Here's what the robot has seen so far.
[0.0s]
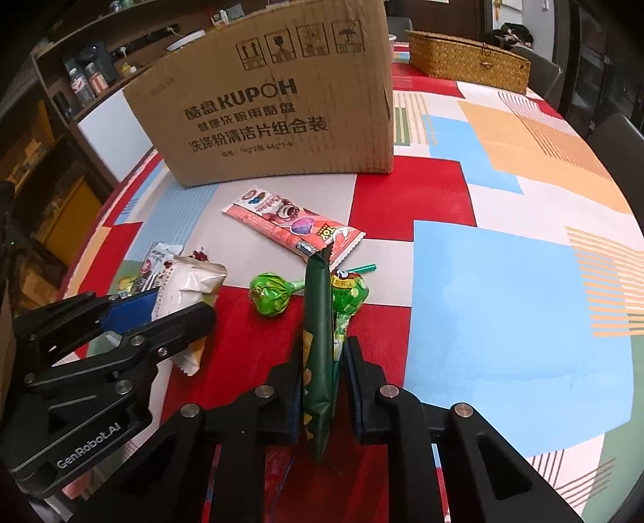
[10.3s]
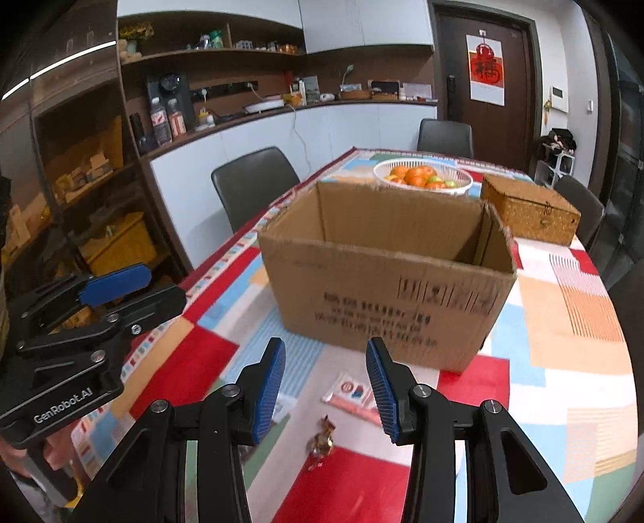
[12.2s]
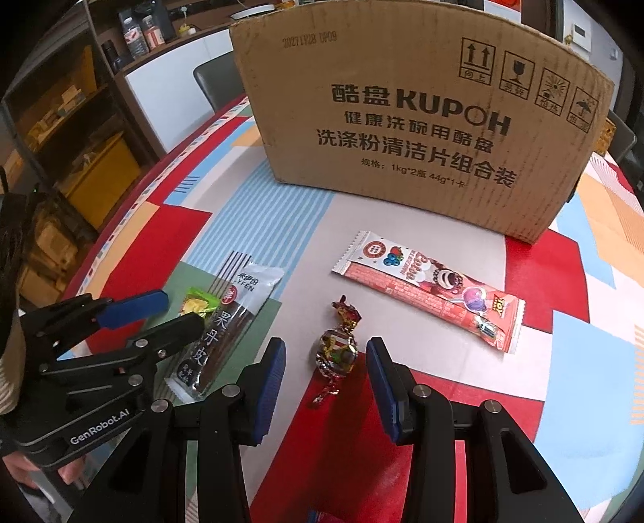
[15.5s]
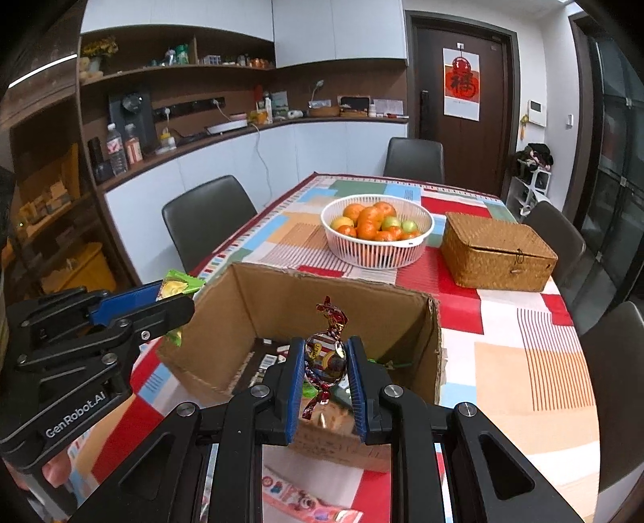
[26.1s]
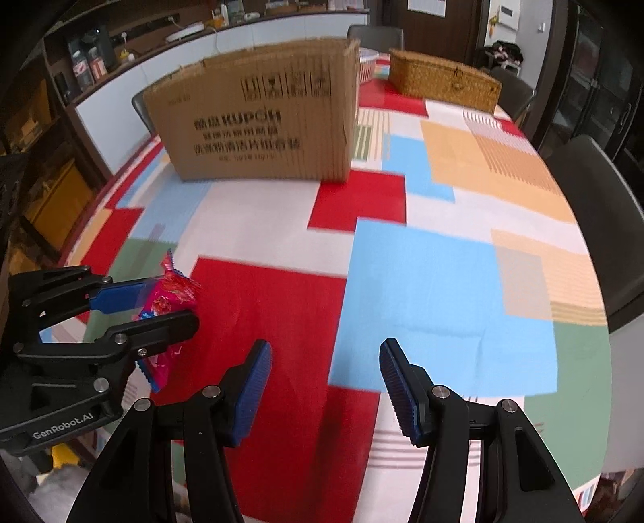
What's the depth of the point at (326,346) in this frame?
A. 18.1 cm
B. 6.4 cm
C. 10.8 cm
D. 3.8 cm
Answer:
A. 18.1 cm
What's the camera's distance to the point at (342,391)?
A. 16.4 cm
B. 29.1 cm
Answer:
A. 16.4 cm
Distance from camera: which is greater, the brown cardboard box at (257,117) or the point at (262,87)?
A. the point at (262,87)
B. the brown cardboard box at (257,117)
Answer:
B. the brown cardboard box at (257,117)
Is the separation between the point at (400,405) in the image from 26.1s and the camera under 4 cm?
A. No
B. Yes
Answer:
A. No
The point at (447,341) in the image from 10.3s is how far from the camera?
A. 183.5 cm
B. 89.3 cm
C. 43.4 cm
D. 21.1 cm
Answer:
D. 21.1 cm
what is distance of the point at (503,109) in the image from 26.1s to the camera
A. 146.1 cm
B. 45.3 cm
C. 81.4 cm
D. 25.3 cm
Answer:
B. 45.3 cm
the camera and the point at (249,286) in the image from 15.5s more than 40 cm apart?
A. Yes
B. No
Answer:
B. No
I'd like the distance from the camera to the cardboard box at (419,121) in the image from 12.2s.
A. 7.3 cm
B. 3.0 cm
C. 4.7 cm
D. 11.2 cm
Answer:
D. 11.2 cm
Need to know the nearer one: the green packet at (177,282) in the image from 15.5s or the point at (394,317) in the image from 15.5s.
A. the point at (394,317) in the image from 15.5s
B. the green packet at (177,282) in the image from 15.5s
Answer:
B. the green packet at (177,282) in the image from 15.5s
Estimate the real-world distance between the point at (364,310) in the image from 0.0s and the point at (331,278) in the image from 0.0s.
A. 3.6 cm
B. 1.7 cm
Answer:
A. 3.6 cm
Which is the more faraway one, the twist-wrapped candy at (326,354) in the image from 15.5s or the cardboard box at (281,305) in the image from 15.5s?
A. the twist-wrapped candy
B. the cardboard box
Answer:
B. the cardboard box
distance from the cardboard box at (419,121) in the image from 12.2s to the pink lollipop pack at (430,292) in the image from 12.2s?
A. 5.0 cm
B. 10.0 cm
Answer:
B. 10.0 cm
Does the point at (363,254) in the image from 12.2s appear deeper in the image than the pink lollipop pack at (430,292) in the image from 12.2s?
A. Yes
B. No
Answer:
A. Yes
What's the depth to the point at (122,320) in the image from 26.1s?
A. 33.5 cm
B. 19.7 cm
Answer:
B. 19.7 cm
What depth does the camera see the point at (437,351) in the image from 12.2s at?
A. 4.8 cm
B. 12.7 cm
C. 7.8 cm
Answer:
B. 12.7 cm
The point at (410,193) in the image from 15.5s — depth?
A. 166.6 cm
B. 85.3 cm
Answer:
B. 85.3 cm
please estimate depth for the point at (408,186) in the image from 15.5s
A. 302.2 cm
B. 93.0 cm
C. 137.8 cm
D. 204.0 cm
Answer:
B. 93.0 cm
